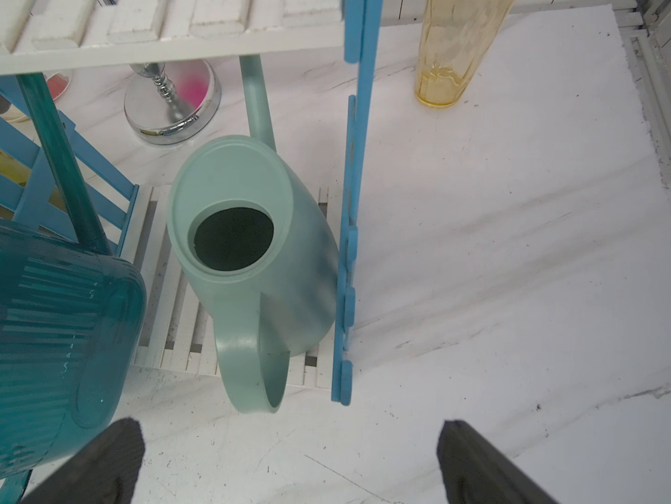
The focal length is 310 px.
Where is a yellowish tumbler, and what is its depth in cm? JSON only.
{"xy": [468, 5], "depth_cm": 28.6}
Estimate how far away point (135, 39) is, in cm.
10.9
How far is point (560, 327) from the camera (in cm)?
30.8
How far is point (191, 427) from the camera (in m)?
0.331
